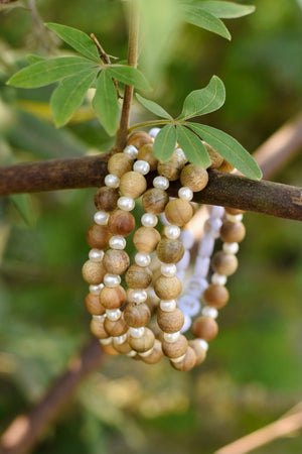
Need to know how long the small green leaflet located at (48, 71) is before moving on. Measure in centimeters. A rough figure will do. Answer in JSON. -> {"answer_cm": 2}
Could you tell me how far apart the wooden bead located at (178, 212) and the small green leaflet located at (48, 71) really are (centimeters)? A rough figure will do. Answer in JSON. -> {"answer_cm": 6}
